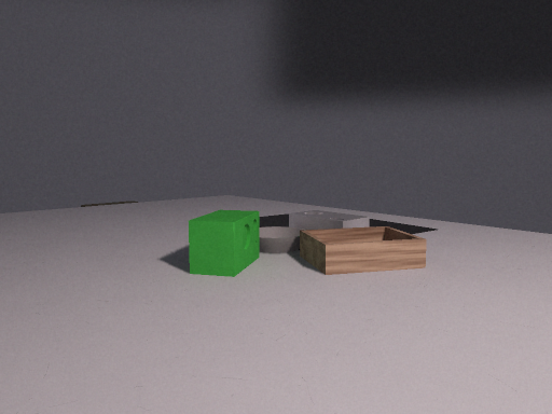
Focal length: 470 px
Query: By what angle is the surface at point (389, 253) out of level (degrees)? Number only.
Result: 90
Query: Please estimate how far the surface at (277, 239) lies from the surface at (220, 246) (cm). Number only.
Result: 10
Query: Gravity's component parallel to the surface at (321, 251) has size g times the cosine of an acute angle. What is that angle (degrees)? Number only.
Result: 0
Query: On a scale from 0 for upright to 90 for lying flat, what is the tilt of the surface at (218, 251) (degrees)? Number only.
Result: 0
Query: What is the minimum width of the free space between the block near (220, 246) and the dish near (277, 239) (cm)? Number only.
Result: 1
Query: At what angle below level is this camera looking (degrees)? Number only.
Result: 7
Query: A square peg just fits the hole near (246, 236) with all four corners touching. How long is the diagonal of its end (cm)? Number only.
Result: 3
